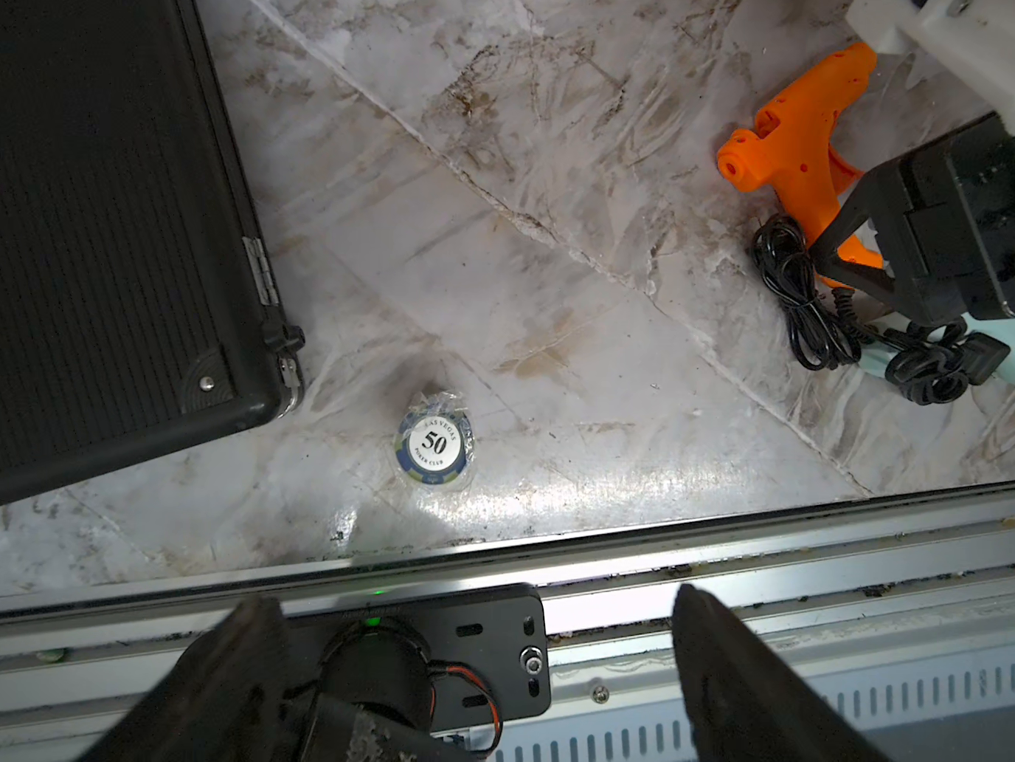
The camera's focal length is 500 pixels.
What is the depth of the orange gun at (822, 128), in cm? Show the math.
Physical span ~ 8.9 cm
Edge pixels: (773, 188), (875, 65)
Span in pixels = sqrt((875 - 773)**2 + (188 - 65)**2) = 160 px
Depth = focal length * physical span / span in pixels = 500 * 8.9 / 160 = 27.8 cm
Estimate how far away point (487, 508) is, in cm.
29.6
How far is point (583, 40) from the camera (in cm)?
29.2
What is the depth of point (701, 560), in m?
0.312
